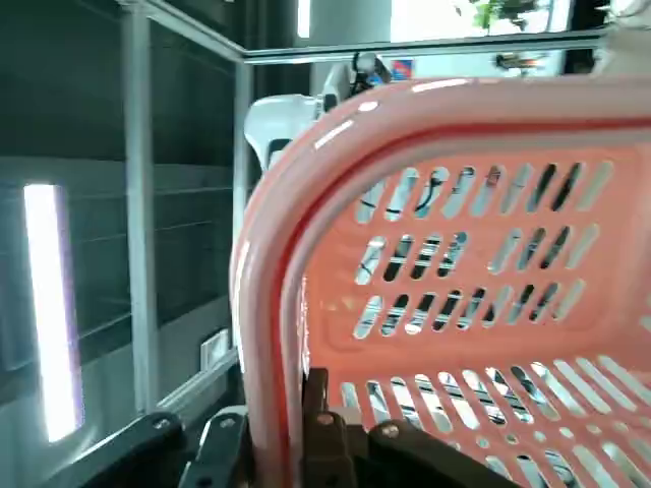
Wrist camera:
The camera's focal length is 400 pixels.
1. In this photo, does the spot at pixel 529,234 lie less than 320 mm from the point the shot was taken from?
Yes
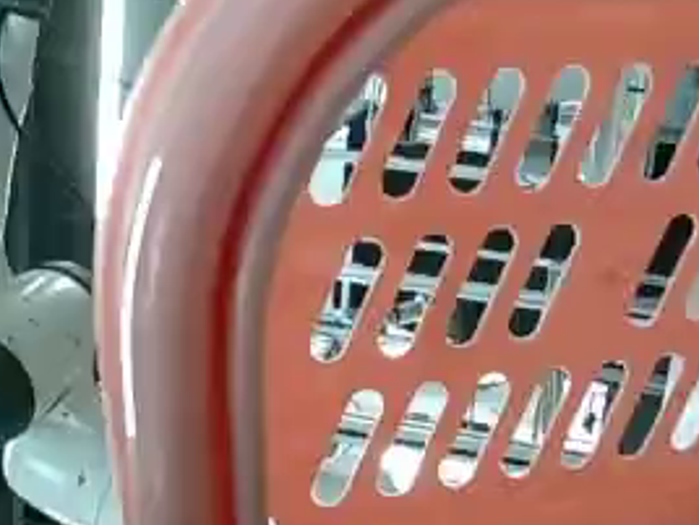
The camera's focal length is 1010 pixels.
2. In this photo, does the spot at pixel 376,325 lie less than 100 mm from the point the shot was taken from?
No
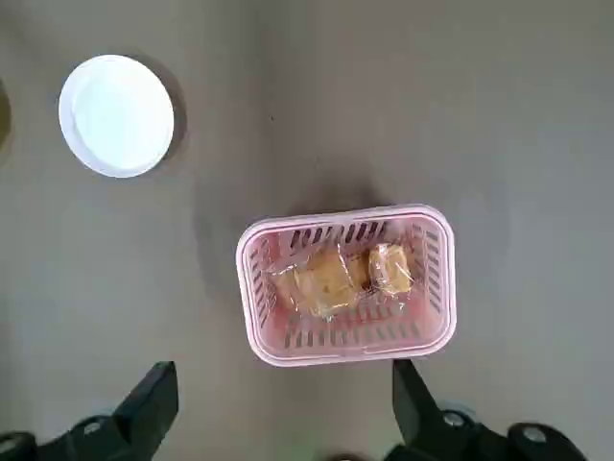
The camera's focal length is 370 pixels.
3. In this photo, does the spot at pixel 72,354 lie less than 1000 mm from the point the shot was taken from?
Yes
